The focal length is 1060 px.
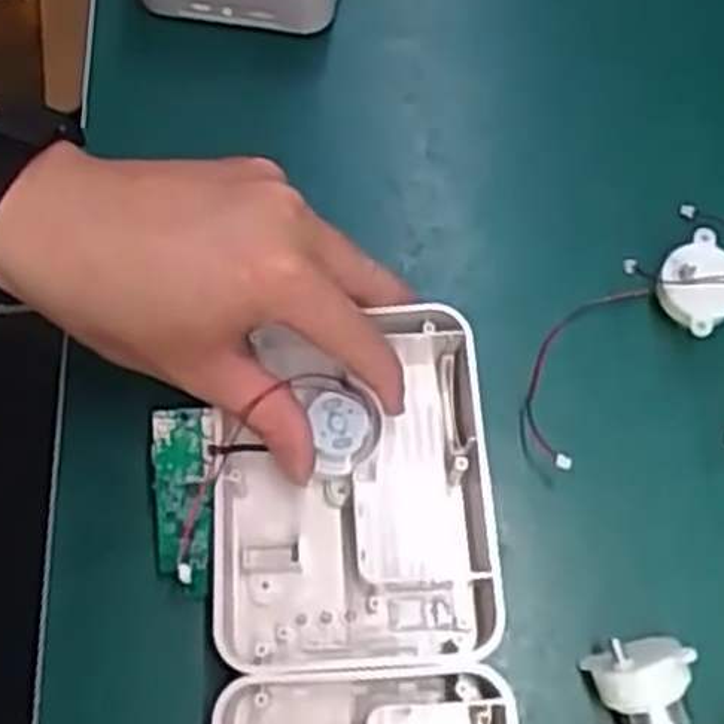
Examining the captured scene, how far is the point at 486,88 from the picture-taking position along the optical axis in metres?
0.495

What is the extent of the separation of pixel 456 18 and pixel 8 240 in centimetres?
25.0

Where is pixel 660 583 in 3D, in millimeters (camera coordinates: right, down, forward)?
(113, 82, 423)

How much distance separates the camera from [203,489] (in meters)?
0.398

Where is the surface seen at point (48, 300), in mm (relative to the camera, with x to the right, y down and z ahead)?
(-104, -21, 350)

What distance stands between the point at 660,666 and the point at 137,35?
0.367 metres

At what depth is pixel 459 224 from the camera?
46.5 cm

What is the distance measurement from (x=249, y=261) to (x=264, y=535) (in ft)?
0.403

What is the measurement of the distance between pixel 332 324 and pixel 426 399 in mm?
96

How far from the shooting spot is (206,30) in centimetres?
50.4

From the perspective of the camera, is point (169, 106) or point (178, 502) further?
point (169, 106)

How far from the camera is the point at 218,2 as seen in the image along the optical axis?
47.8 cm

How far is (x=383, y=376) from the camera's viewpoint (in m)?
0.396

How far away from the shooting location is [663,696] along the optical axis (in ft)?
1.250

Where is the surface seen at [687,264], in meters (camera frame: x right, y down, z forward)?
(0.129, -0.039, 0.425)

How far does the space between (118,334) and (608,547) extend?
0.209 meters

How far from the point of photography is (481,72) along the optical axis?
494 mm

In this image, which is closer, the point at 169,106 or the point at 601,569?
the point at 601,569

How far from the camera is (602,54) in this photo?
48.8cm

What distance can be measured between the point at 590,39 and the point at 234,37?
171 mm

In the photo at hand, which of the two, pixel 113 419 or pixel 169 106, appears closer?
pixel 113 419
